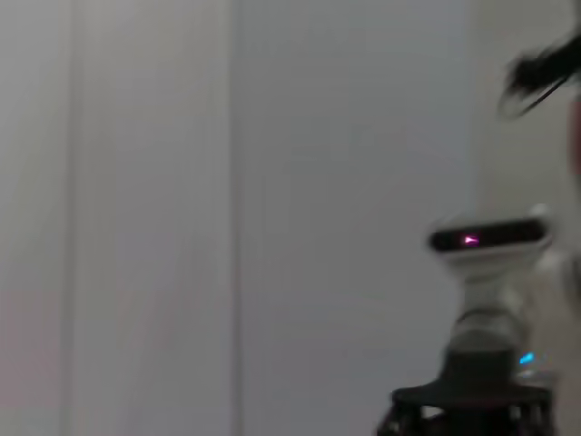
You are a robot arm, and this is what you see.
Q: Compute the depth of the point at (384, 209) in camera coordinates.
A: 90.7 centimetres, roughly.
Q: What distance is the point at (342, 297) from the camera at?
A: Somewhere near 90.5 centimetres.
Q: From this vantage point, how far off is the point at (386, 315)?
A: Looks like 88.8 centimetres.
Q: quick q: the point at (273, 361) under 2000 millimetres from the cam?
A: yes
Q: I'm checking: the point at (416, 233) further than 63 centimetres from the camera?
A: yes
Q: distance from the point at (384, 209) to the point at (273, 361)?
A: ~31.2 centimetres
